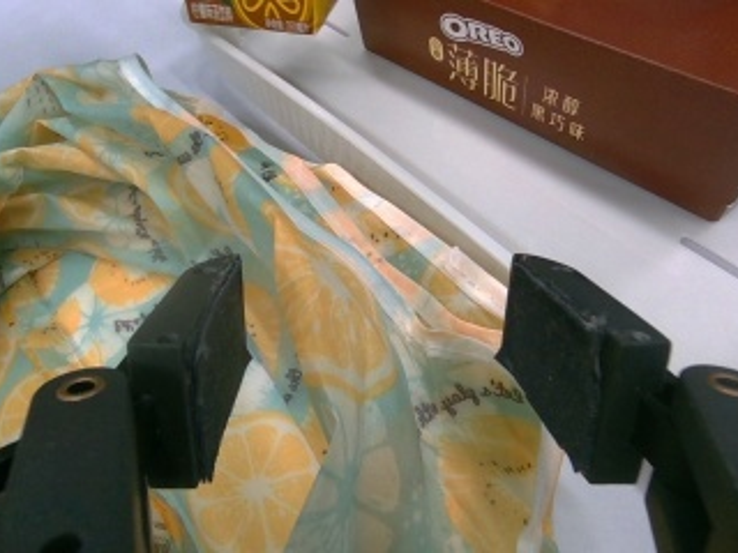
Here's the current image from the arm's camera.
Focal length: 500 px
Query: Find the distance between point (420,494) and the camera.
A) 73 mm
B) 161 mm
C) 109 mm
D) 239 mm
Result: C
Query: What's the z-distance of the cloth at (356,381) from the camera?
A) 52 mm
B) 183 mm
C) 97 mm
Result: C
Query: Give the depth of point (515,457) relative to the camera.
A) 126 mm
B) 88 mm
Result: A
